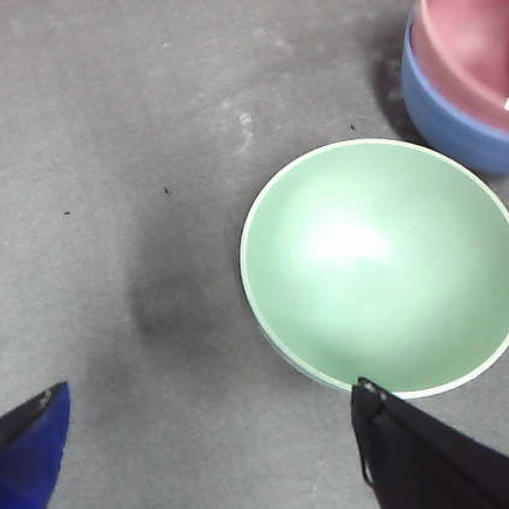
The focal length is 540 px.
| end effector tip to the green bowl located at (385, 260) distance | 254 mm |
| offset to the blue bowl located at (464, 138), gripper frame | right 150 mm / up 42 mm / forward 220 mm |
